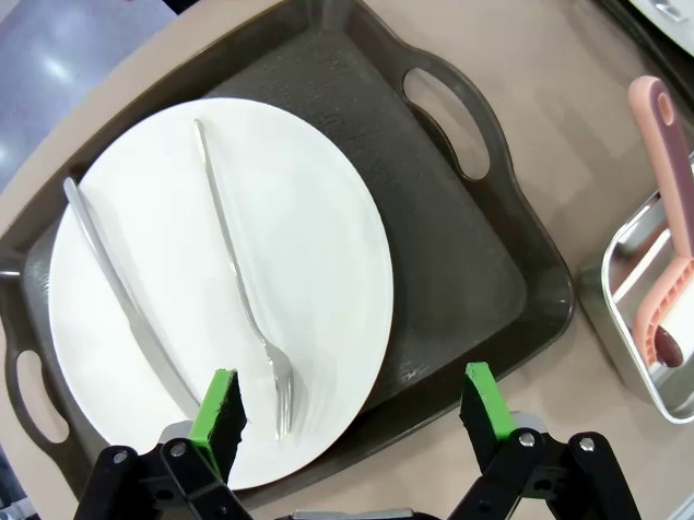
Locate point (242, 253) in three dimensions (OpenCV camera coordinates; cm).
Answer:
(-6.3, -0.4, 23.2)

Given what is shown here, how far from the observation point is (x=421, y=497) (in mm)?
219

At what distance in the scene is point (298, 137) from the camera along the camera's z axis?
233 mm

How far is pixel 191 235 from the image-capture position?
240 millimetres

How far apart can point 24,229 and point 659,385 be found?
0.510m

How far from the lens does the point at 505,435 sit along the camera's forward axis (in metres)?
0.095

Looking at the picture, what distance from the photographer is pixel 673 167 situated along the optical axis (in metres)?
0.148

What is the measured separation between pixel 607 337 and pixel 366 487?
0.177m

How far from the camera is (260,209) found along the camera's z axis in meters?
0.233

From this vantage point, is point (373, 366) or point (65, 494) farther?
point (65, 494)

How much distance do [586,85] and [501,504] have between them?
0.947 feet

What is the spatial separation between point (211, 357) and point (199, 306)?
0.107ft

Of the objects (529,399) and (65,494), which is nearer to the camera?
(529,399)

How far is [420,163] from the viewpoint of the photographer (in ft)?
0.794

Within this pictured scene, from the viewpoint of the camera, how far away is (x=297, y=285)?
0.224 metres

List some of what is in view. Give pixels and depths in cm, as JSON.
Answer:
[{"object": "knife", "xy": [109, 273], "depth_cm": 23.9}, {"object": "fork", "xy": [243, 292], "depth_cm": 22.8}, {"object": "white plate", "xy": [303, 250], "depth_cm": 22.6}]

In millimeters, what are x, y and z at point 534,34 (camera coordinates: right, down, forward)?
(145, -174, 248)
